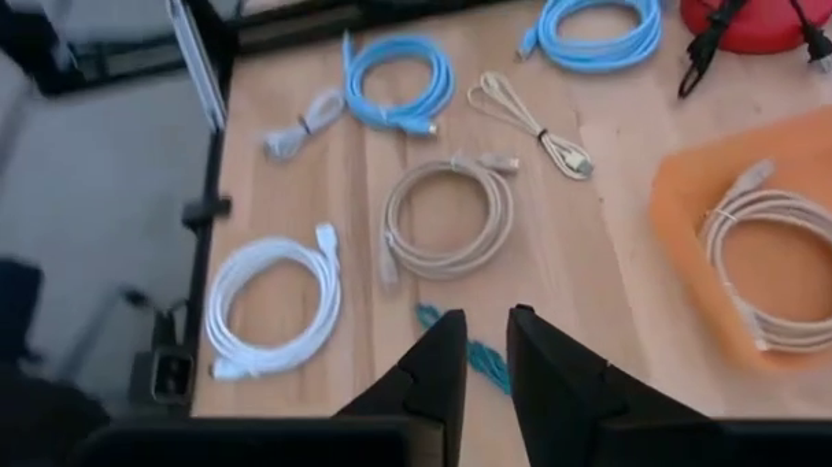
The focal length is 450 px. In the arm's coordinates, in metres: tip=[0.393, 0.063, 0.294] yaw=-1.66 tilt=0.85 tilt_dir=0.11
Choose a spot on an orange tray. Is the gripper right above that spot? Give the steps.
Orange tray: pixel (787, 271)
Going straight down, the gripper lands at: (532, 428)
Gap right in the picture ~ 0.227 m
Gap up in the picture ~ 0.123 m
Picture right, in the arm's axes = (cos(yaw), sin(yaw)) = (cos(-1.66), sin(-1.66)) = (-0.089, -0.996)
Picture up, in the arm's axes = (-sin(yaw), cos(yaw)) = (0.996, -0.089)
Move = gap right * picture right + gap up * picture up = 0.227 * (-0.089, -0.996) + 0.123 * (0.996, -0.089) = (0.102, -0.237) m
New position = tip + move = (0.393, 0.063) + (0.102, -0.237) = (0.495, -0.174) m
Length of the move = sqrt(0.102**2 + (-0.237)**2) = 0.258 m
Lined up (within 0.02 m)? 0.258 >= 0.02, so no
